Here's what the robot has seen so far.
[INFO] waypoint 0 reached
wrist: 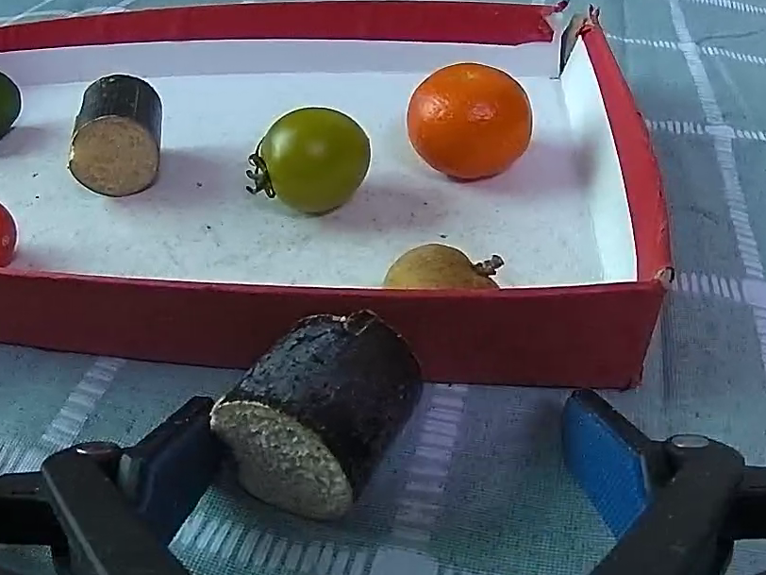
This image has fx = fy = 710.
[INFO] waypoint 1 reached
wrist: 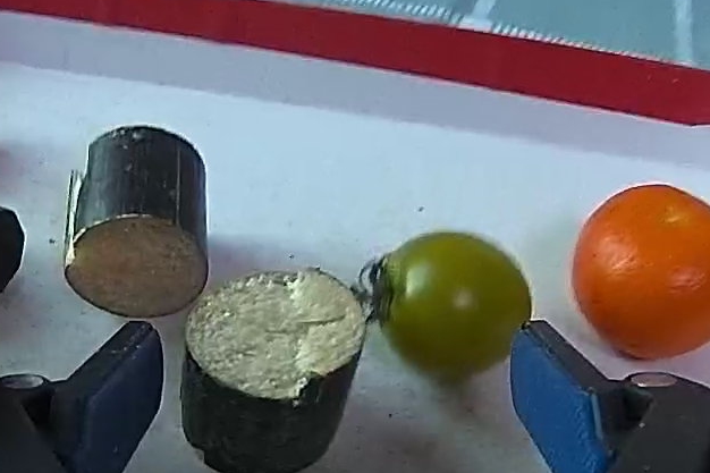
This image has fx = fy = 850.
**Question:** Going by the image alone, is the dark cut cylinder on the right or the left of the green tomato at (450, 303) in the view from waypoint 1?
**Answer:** Left

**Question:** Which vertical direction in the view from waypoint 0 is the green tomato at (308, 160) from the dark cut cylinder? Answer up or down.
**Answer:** Up

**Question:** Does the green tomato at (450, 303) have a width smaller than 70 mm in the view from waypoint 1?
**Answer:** Yes

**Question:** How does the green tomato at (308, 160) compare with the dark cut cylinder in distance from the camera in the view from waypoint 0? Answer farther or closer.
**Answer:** Farther

